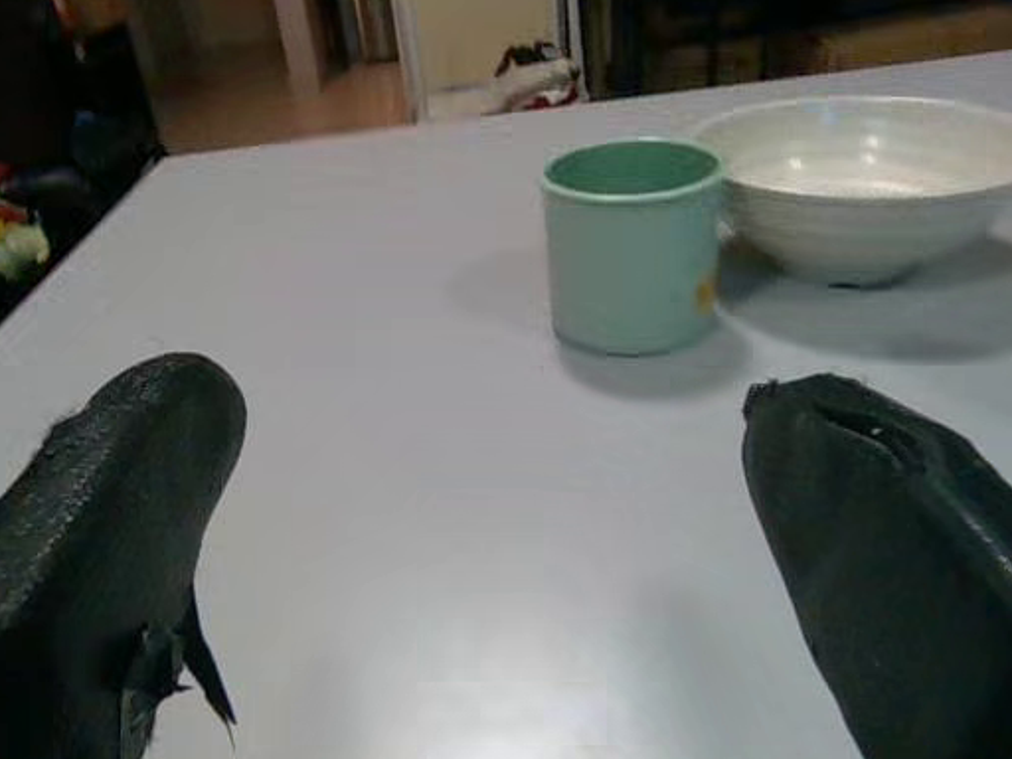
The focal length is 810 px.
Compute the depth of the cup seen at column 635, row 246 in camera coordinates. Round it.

Depth: 34 centimetres.

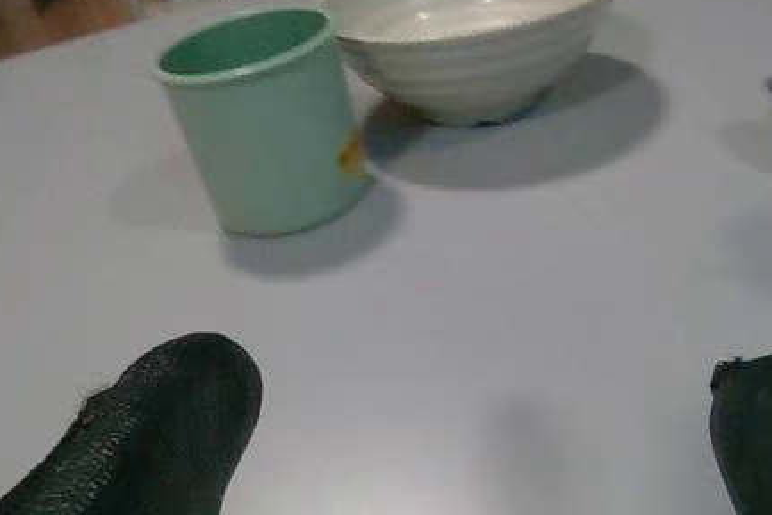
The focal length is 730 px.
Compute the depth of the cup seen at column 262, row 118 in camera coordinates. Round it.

Depth: 28 centimetres.

